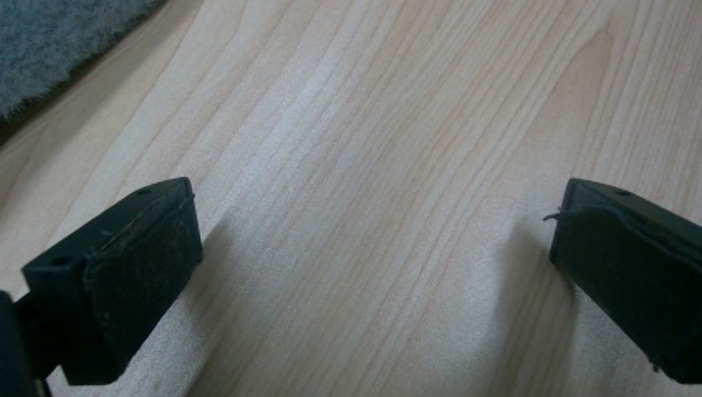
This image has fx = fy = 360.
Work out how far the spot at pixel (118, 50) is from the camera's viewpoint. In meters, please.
0.121m
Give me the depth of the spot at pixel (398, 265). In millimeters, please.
96mm
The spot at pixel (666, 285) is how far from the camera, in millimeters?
60mm
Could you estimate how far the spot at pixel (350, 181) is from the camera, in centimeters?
10.4cm
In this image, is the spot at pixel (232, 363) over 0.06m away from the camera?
yes
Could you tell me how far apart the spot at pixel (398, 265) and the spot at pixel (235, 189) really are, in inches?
2.0in
